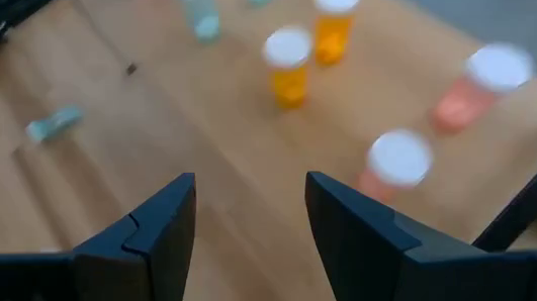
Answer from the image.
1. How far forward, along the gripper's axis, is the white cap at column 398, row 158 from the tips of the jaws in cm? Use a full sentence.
Looking down the gripper's axis, the fingertips are behind the white cap at column 398, row 158 by 4.7 cm.
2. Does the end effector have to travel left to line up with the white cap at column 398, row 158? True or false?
false
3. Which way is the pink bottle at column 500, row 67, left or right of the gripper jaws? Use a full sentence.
In this image, the pink bottle at column 500, row 67 sits on the gripper's right.
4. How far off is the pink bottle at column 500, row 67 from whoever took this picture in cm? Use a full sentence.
Measured from the camera, the pink bottle at column 500, row 67 is 16.7 cm away.
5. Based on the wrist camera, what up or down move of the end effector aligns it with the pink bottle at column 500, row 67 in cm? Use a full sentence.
In the wrist camera image, the vertical offset of the pink bottle at column 500, row 67 from the gripper's pointing line is 2.6 cm up.
